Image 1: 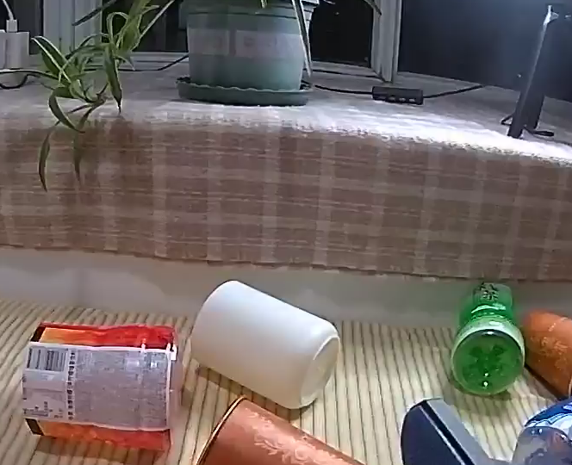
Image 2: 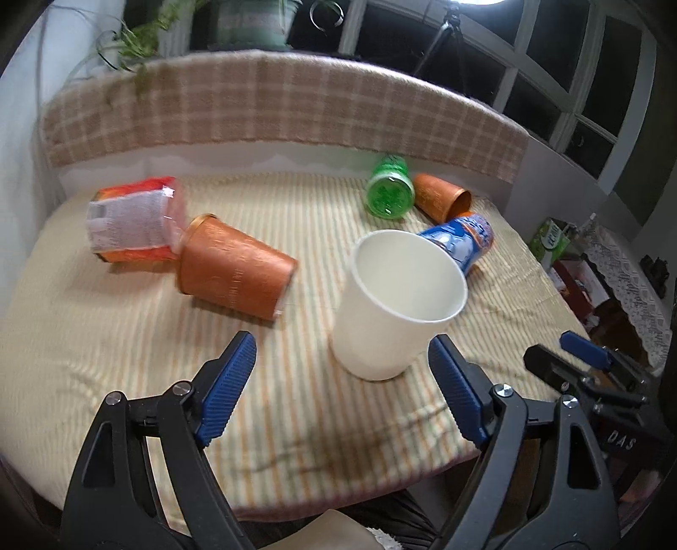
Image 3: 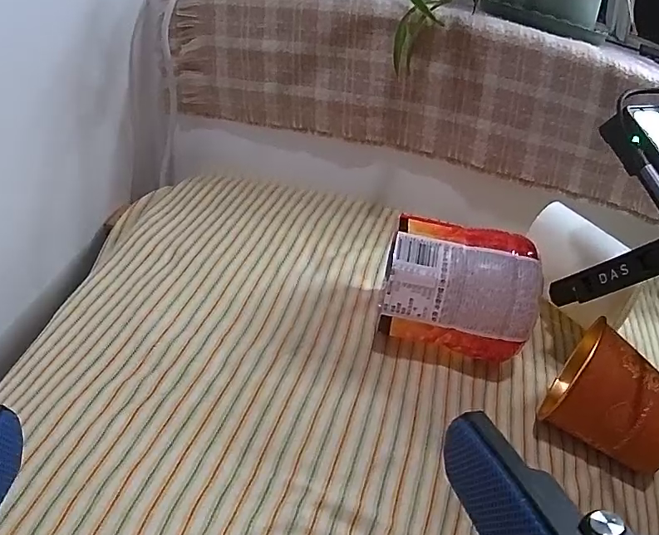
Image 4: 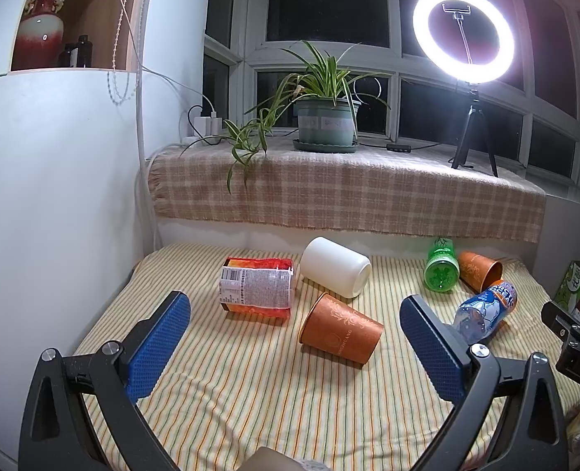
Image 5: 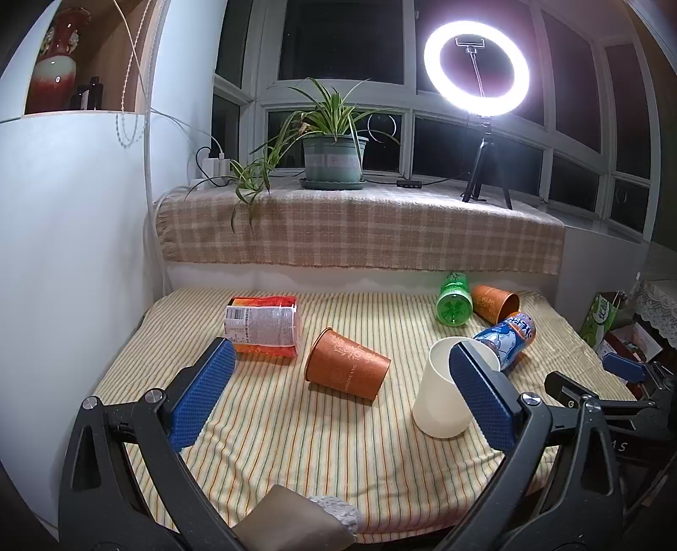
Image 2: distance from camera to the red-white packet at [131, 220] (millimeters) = 173
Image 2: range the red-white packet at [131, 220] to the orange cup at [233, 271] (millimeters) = 118
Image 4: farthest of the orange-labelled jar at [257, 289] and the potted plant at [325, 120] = potted plant
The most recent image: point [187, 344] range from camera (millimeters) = 347
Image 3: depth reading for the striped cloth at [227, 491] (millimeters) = 228
